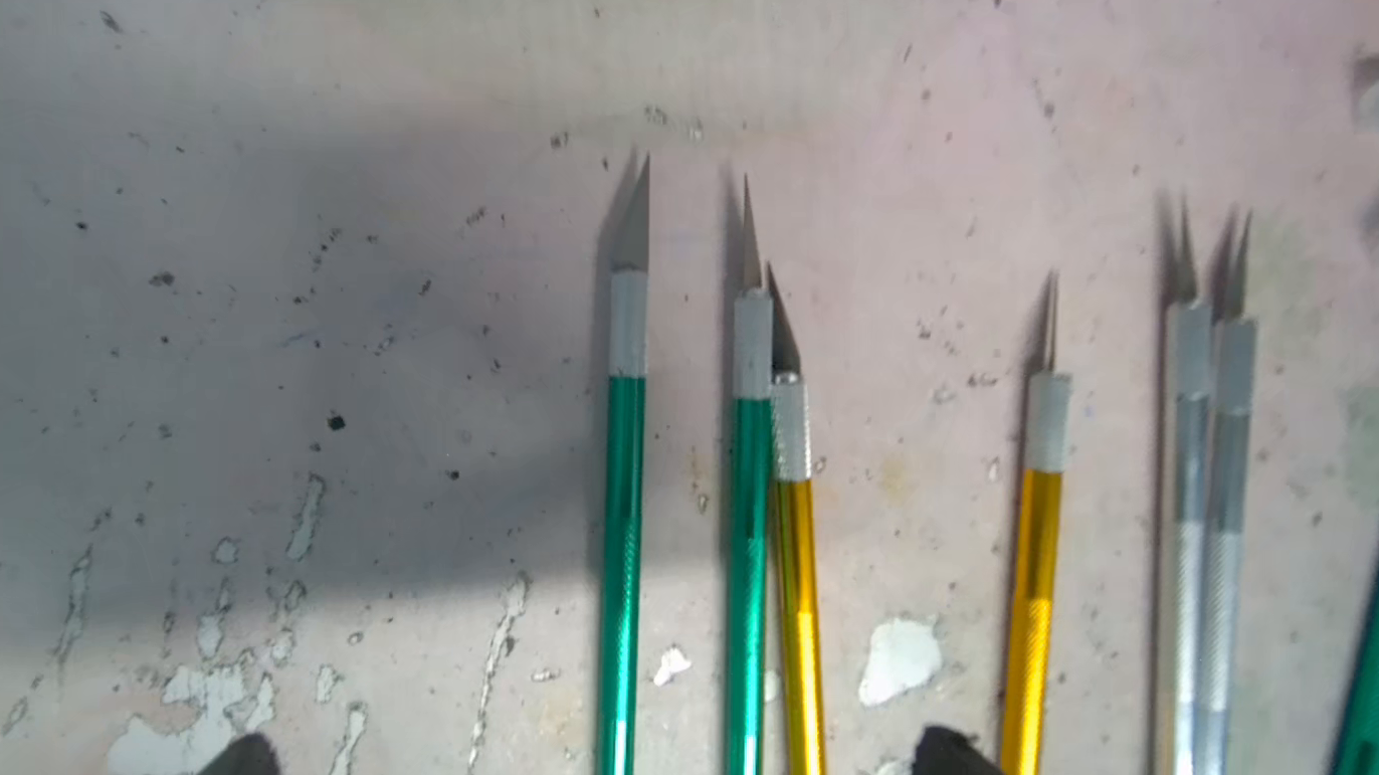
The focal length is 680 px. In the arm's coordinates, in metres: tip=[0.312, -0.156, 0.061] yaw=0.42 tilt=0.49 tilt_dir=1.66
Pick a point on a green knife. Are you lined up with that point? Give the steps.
Green knife: at (622, 550)
Where the gripper would land: (556, 613)
Offset right in the picture ≈ 0.014 m
Offset up in the picture ≈ 0.011 m
Picture right, in the arm's axes = (cos(yaw), sin(yaw)) = (cos(0.42), sin(0.42)) = (0.913, 0.408)
Picture up, in the arm's axes = (-sin(yaw), cos(yaw)) = (-0.408, 0.913)
Move = offset right × picture right + offset up × picture up = 0.014 × (0.913, 0.408) + 0.011 × (-0.408, 0.913) = (0.008, 0.016) m
New position = tip + move = (0.312, -0.156) + (0.008, 0.016) = (0.320, -0.140) m
Length of the move = √(0.008² + 0.016²) = 0.018 m
Lined up (within 0.02 m)? 0.018 < 0.02, so yes
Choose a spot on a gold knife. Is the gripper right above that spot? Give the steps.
Gold knife: at (1031, 579)
Where the gripper would land: (556, 613)
Offset right in the picture ≈ 0.108 m
Offset up in the picture ≈ 0.001 m
Picture right, in the arm's axes = (cos(yaw), sin(yaw)) = (cos(0.42), sin(0.42)) = (0.913, 0.408)
Picture up, in the arm's axes = (-sin(yaw), cos(yaw)) = (-0.408, 0.913)
Move = offset right × picture right + offset up × picture up = 0.108 × (0.913, 0.408) + 0.001 × (-0.408, 0.913) = (0.098, 0.045) m
New position = tip + move = (0.312, -0.156) + (0.098, 0.045) = (0.410, -0.111) m
Length of the move = √(0.098² + 0.045²) = 0.108 m
Lined up (within 0.02 m)? 0.108 ≥ 0.02, so no
